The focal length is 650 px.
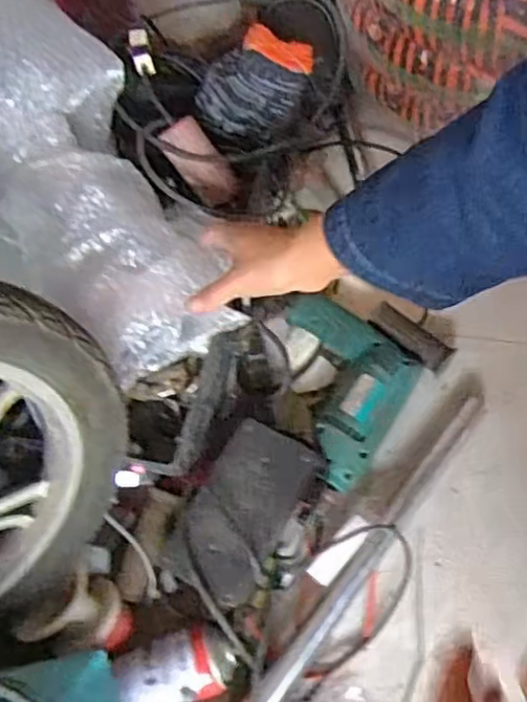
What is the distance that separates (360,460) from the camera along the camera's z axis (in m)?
0.659

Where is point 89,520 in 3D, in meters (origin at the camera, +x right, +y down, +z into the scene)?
(-0.146, 0.149, 0.603)

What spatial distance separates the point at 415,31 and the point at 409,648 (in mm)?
644

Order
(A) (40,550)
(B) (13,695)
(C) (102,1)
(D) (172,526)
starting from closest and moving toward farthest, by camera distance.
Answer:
1. (B) (13,695)
2. (A) (40,550)
3. (D) (172,526)
4. (C) (102,1)

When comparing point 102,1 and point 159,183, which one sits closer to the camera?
point 159,183

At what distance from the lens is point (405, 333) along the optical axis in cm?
71.9

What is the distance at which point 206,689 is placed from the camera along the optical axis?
23.63 inches

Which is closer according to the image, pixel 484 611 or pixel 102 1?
pixel 484 611

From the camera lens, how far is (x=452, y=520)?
667 millimetres

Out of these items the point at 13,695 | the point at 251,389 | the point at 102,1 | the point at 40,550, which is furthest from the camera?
the point at 102,1

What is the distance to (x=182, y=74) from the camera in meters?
0.857

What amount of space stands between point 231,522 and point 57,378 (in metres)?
0.223

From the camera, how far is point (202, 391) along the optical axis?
675 millimetres

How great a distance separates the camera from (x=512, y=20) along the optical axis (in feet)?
2.055

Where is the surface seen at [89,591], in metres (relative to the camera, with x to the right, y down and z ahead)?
(-0.155, 0.224, 0.638)

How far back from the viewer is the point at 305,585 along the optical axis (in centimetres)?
65.1

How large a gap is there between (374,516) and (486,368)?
0.221 meters

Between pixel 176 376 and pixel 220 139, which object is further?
pixel 220 139

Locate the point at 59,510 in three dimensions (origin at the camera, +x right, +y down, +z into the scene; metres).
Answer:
(-0.162, 0.133, 0.573)

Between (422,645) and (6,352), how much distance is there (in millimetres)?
470

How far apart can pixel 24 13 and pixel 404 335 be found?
0.471 meters

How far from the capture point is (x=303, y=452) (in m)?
0.653

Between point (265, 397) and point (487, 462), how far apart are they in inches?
10.13
